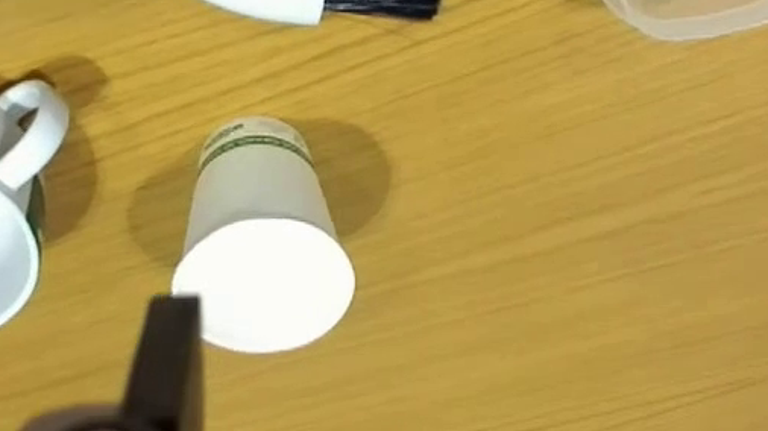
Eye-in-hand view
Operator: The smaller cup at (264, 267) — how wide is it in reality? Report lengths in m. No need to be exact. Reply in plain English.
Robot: The span of the smaller cup at (264, 267) from edge to edge is 0.08 m.
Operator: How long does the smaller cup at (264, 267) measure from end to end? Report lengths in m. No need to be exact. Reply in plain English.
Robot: End to end, the smaller cup at (264, 267) spans about 0.12 m.
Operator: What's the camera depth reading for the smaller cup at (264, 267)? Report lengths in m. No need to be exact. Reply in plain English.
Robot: From the viewpoint of this photo, the smaller cup at (264, 267) is 0.54 m away.
